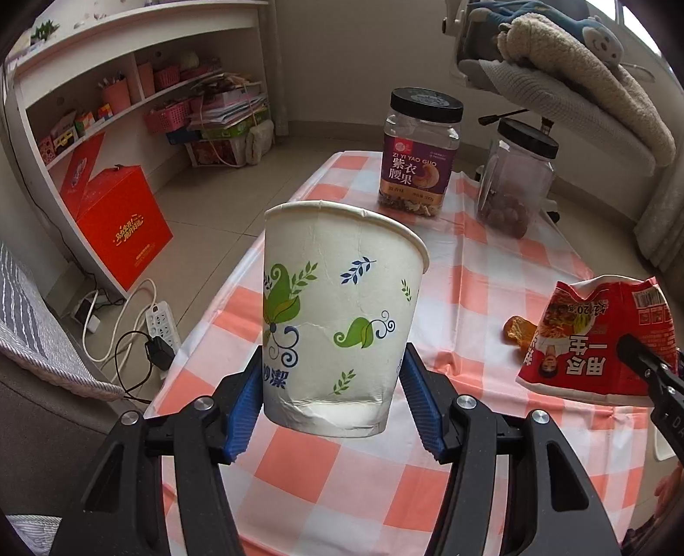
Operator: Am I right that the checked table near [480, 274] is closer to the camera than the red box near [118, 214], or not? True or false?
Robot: true
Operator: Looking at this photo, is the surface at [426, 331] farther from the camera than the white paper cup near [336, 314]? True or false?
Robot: true
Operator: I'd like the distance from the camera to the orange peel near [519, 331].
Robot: 0.239 metres
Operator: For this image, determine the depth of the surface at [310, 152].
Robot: 1.101 metres
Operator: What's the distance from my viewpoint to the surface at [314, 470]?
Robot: 0.173 metres
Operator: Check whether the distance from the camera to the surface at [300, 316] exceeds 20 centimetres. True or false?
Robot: false
